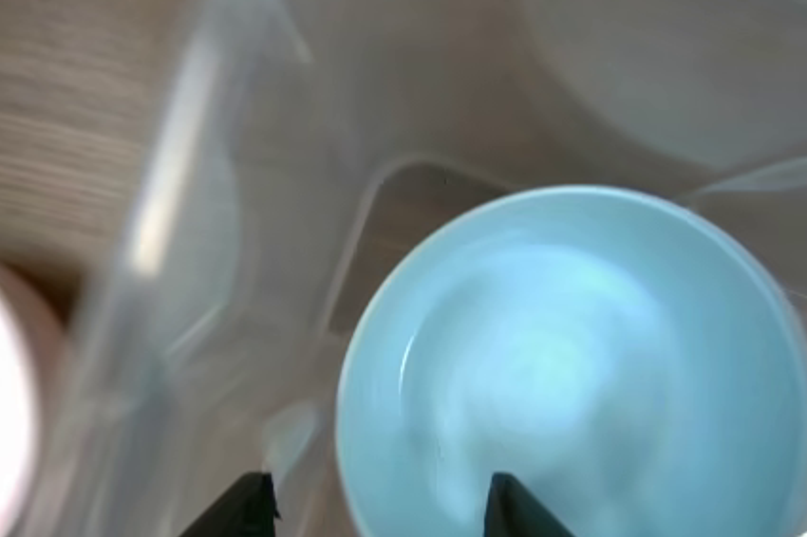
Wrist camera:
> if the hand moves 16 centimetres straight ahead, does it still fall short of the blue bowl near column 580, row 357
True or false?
false
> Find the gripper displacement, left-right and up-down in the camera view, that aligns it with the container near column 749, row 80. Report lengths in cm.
right by 12.8 centimetres, up by 4.2 centimetres
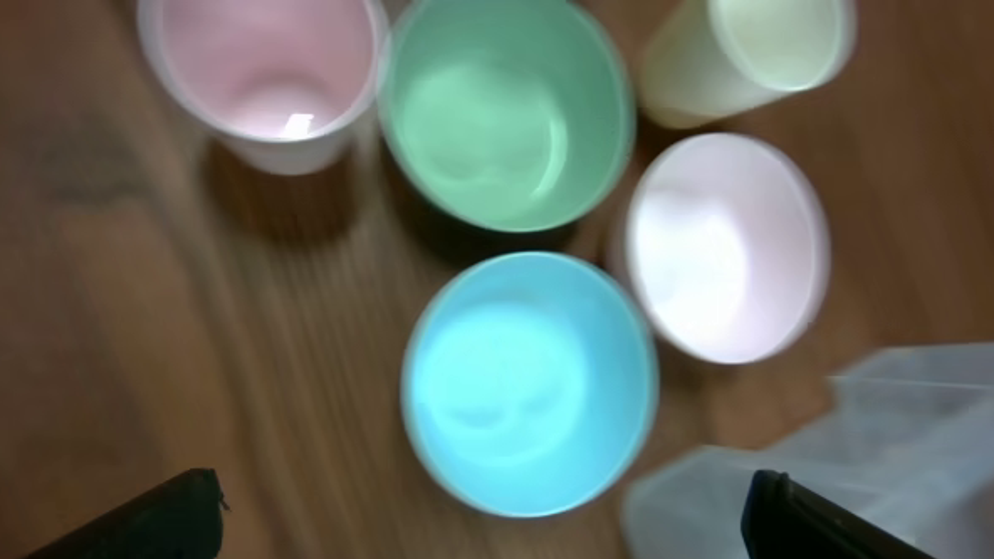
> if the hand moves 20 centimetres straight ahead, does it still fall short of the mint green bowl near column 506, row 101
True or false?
true
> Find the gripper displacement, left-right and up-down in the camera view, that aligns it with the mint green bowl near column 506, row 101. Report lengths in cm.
right by 1.1 centimetres, up by 4.0 centimetres
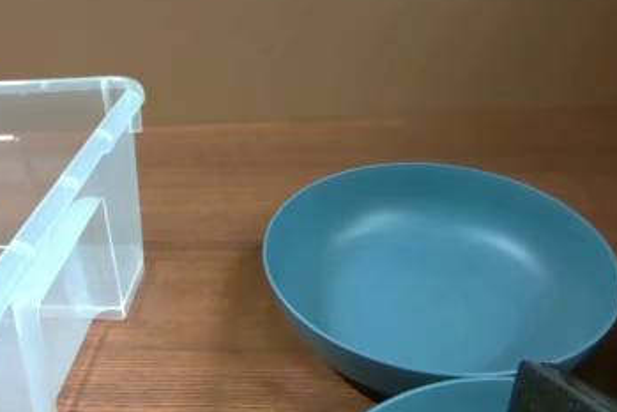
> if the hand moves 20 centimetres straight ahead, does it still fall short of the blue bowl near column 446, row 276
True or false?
true
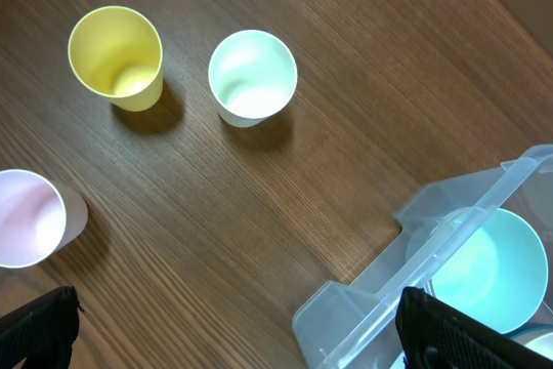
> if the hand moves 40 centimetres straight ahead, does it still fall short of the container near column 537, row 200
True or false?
false
